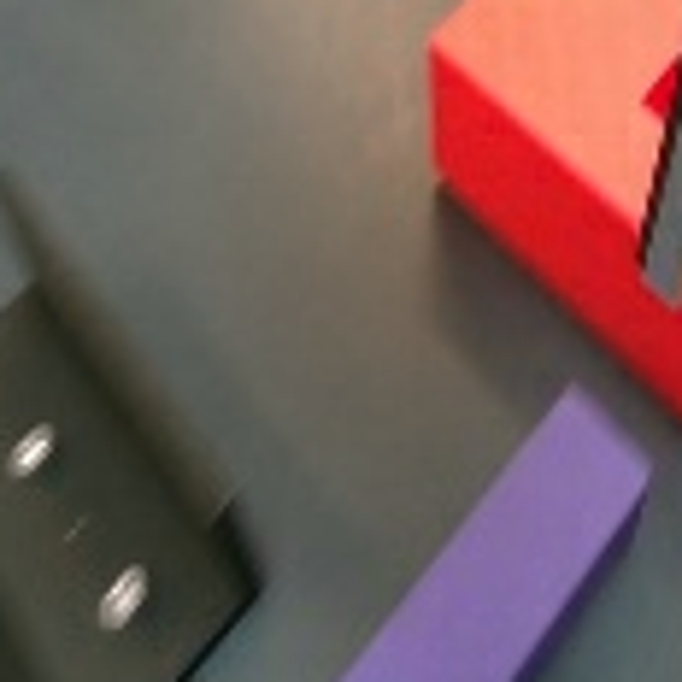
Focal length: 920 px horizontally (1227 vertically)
The surface at (449, 155) and the surface at (85, 655) sit about 165 millimetres from each other.
The depth of the surface at (449, 155) is 318 millimetres.
Along the camera's viewing axis, the surface at (85, 655) is 274 millimetres out.
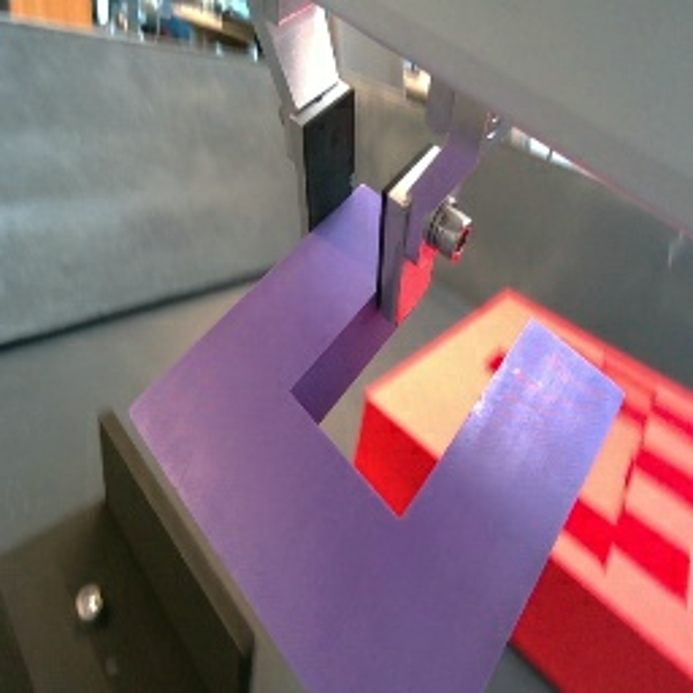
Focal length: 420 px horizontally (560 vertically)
The surface at (117, 553) and the surface at (537, 434) sit about 198 millimetres from each other.
The depth of the surface at (537, 434) is 107 millimetres.
Along the camera's viewing axis, the surface at (117, 553) is 207 millimetres out.
